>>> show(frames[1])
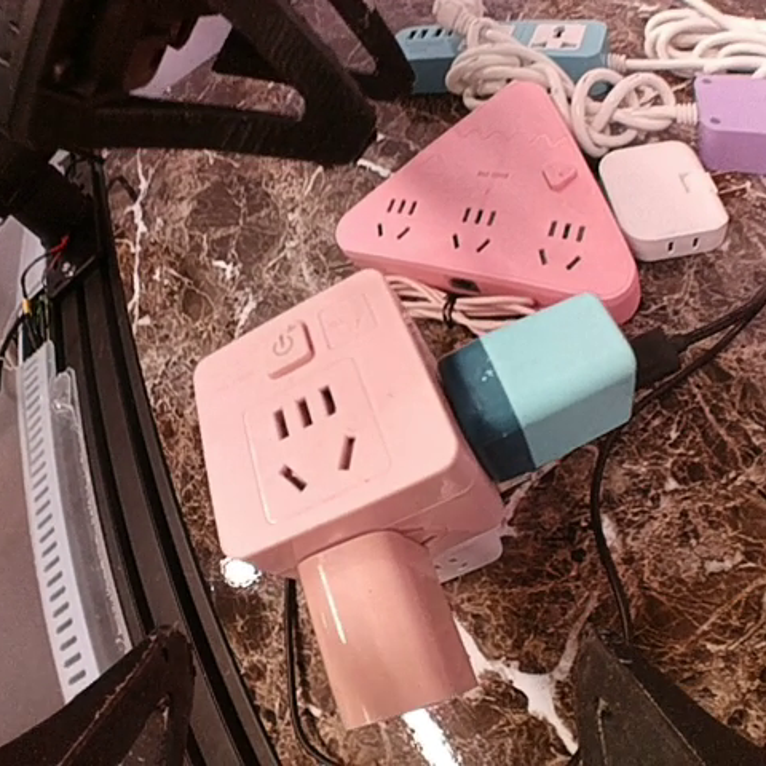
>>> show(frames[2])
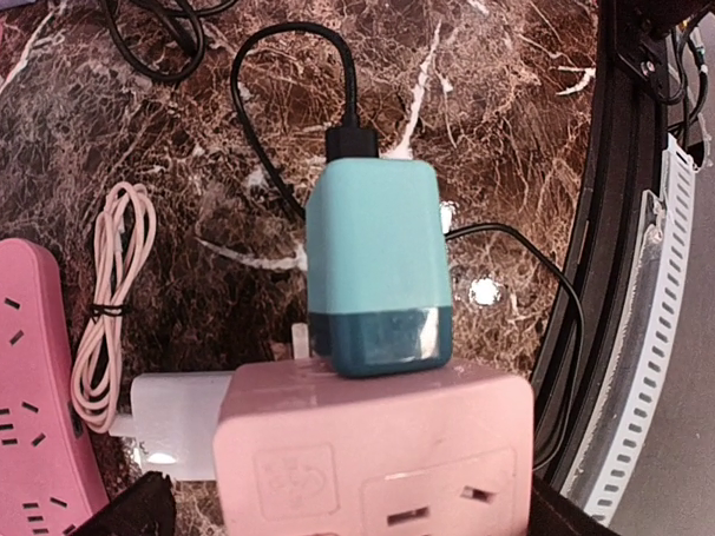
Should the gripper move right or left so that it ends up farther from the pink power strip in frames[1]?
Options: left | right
left
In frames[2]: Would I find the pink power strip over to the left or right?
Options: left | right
left
